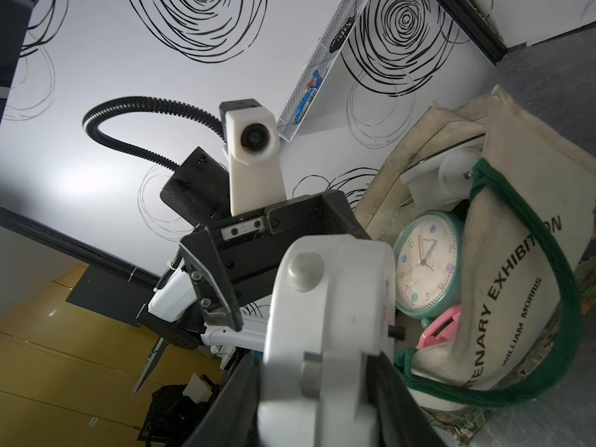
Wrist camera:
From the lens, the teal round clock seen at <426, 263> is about 28.9cm away.
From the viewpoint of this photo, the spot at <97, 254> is 75.0cm away.
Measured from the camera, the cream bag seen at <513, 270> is 20.2cm away.
